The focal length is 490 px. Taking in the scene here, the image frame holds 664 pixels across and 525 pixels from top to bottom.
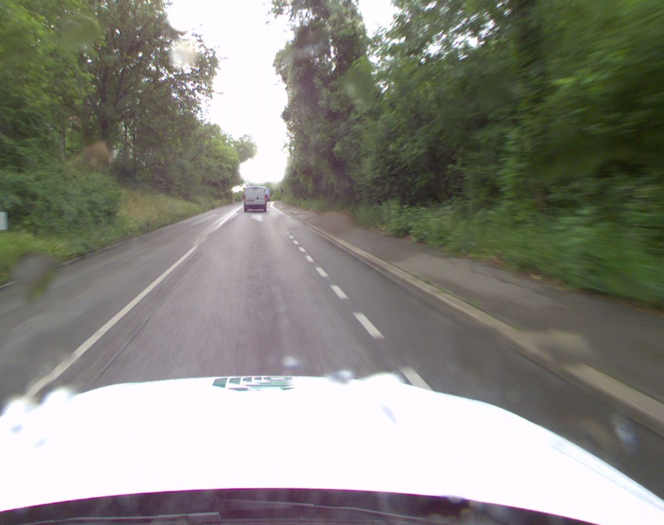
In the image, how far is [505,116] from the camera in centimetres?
1138

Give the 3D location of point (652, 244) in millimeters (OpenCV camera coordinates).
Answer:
(3870, -288, 6906)

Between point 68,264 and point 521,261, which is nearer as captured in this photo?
point 521,261

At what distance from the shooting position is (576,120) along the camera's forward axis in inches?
324

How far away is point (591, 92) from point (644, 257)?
243 cm

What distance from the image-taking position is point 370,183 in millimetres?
19693

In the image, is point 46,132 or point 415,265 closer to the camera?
point 415,265

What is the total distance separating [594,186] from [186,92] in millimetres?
28587

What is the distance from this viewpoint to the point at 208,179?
64.2m

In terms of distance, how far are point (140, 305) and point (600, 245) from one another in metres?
6.37

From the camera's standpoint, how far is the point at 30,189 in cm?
1276

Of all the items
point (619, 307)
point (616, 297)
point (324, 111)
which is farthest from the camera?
point (324, 111)

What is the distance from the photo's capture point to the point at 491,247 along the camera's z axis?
392 inches

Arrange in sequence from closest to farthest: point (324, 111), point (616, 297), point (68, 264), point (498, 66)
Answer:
1. point (616, 297)
2. point (498, 66)
3. point (68, 264)
4. point (324, 111)

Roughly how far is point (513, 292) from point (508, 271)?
1604mm

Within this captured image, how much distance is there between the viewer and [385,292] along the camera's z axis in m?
7.97

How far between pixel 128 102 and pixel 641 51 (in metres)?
32.2

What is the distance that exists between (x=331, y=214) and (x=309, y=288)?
67.7 feet

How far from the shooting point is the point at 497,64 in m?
10.9

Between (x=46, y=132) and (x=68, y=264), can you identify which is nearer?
(x=68, y=264)

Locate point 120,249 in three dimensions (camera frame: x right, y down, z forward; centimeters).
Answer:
(-699, -37, 1518)

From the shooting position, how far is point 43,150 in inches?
696

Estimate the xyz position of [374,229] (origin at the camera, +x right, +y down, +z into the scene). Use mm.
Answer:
(1361, -1216, 18014)
